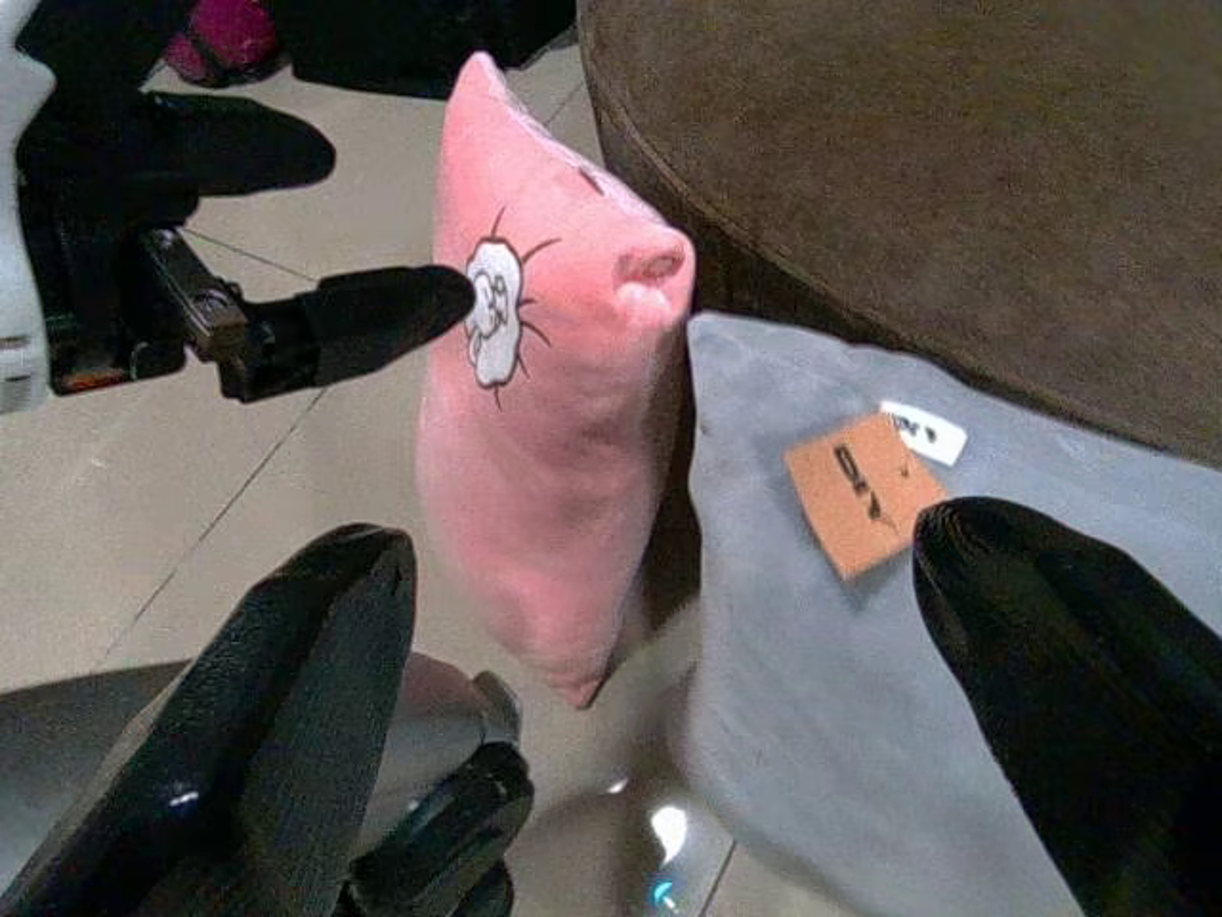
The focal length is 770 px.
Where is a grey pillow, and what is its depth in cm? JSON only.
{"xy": [829, 736], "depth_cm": 27.8}
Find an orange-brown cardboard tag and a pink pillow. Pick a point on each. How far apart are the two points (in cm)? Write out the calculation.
Orange-brown cardboard tag: pixel (863, 488), depth: about 24.9 cm
Pink pillow: pixel (548, 405), depth: about 41.2 cm
Difference in the image plane: about 12.0 cm
Depth difference = 41.2 - 24.9 = 16.3 cm
Total distance = sqrt(difference in the image plane^2 + depth difference^2) = sqrt(12.0^2 + 16.3^2) = 20.2 cm
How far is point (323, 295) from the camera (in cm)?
19.0
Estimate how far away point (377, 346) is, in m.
0.20
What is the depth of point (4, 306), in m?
0.15
